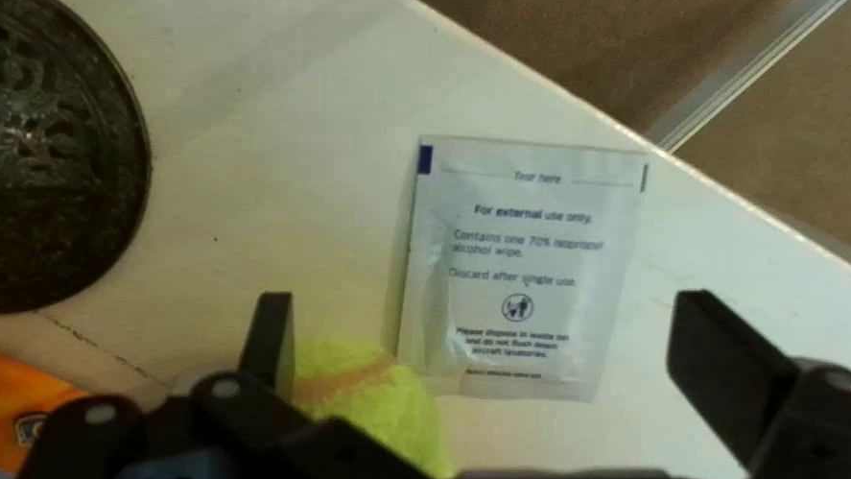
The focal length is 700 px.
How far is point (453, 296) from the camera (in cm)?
20.2
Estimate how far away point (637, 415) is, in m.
0.219
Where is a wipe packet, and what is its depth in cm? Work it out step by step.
Pixel: (526, 207)
Opposite edges: (408, 258), (622, 281)
Size in pixels = sqrt((622 - 408)**2 + (281 - 258)**2) = 215 px
Real size ~ 6.2 cm
Depth = focal length * real size / size in pixels = 700 * 6.2 / 215 = 20.2 cm
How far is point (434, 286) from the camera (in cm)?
20.1
